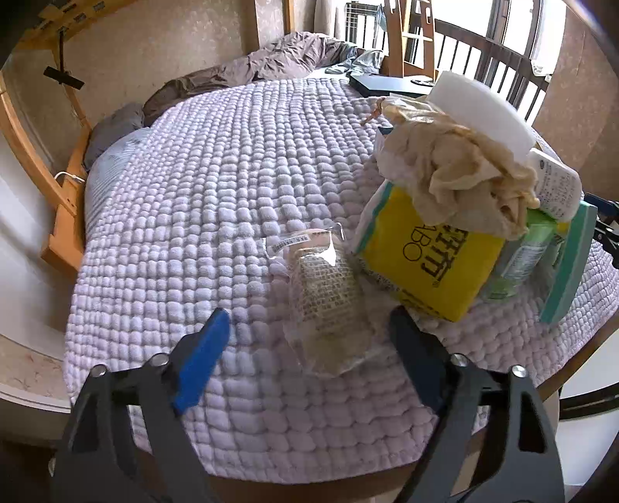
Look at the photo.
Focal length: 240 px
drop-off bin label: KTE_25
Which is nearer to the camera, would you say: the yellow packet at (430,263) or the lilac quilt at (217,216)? The yellow packet is nearer the lens.
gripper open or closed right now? The gripper is open, with its two fingers spread apart.
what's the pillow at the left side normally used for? It's for resting your head on while lying down or sleeping.
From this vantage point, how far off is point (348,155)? About 0.183 metres from the camera.
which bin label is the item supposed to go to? KTE_25
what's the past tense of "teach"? taught
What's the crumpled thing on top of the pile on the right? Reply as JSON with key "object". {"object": "beige cloth"}
